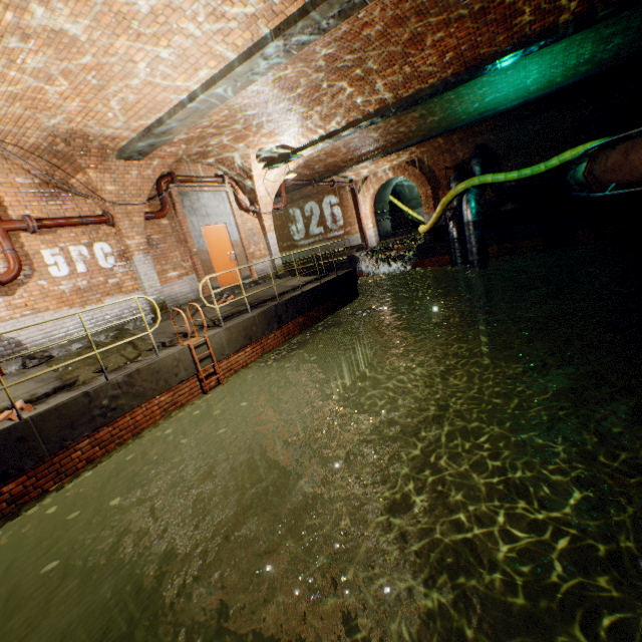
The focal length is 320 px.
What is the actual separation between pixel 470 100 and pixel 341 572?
14027 millimetres

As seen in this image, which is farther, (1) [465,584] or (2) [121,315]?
(2) [121,315]

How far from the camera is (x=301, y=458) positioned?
955cm

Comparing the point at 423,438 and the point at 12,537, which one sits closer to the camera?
the point at 12,537

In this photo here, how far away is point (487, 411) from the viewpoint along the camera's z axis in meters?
10.6

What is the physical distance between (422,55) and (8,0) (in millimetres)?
6912

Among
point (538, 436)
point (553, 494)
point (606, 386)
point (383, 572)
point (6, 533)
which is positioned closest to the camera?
point (6, 533)

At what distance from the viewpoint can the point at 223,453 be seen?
769cm

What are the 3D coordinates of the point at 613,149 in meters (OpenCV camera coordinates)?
(6.23, -3.64, 6.84)

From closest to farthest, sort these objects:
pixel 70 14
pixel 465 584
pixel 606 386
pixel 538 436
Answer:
pixel 70 14 < pixel 465 584 < pixel 538 436 < pixel 606 386

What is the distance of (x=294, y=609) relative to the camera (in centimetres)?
615

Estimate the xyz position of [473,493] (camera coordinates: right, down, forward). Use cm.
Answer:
(381, 428, 799)

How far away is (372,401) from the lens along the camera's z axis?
12.2 m

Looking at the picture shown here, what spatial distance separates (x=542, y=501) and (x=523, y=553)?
1.56 metres

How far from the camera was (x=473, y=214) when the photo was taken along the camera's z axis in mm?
12508

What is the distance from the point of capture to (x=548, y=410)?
33.3ft

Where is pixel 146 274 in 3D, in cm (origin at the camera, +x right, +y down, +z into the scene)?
(-463, -124, 855)

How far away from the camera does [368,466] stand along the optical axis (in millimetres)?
9336

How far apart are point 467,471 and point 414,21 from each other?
1016 centimetres

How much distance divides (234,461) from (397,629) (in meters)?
4.50

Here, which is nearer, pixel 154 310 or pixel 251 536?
pixel 251 536

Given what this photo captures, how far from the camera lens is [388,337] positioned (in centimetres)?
1859

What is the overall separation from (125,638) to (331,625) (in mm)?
3597
